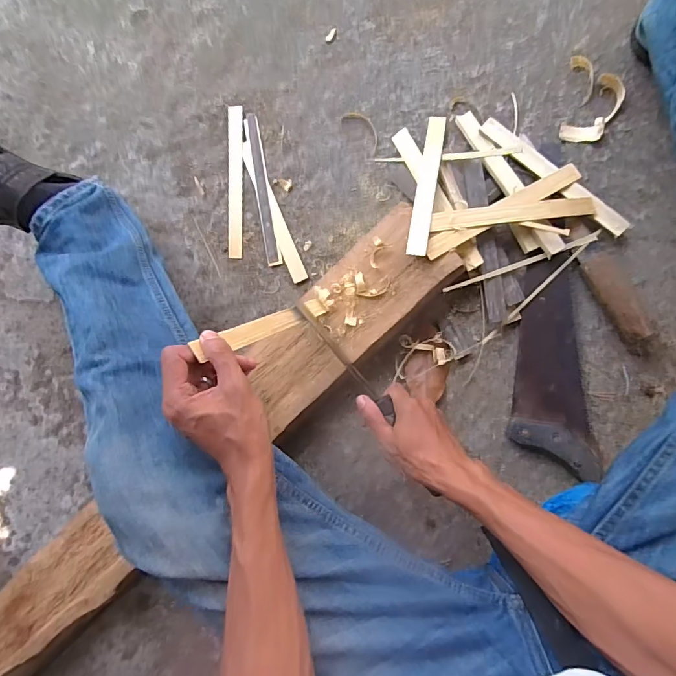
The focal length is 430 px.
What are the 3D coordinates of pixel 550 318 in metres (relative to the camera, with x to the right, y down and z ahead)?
(0.277, -0.026, 0.564)

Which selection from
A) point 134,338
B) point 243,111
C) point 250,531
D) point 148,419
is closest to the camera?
point 250,531

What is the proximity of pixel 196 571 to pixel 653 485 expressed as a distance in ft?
1.288

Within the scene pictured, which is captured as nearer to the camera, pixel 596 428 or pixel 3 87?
pixel 596 428

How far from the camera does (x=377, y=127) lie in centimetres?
61.7

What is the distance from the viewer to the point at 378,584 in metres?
0.383

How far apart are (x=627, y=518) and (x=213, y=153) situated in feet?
2.229

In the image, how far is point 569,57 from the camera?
1.858ft

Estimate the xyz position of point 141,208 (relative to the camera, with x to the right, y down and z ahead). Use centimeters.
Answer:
(-30.8, -20.2, 67.5)

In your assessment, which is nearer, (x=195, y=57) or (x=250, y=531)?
(x=250, y=531)

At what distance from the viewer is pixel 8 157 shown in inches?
21.44

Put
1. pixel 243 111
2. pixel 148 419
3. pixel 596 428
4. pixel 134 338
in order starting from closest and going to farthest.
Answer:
pixel 148 419, pixel 134 338, pixel 596 428, pixel 243 111

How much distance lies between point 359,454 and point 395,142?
444 millimetres

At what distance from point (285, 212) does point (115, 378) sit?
1.090ft

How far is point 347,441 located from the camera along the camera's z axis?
0.618 metres

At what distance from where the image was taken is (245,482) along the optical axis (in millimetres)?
354

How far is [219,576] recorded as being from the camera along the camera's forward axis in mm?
362

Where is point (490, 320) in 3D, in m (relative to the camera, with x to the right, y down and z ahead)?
(0.196, -0.022, 0.554)

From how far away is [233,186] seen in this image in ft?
2.124

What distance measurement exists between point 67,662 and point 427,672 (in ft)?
2.009

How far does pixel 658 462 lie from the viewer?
37.5cm

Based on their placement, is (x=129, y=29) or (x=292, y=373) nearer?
(x=292, y=373)

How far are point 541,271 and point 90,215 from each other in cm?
60.1
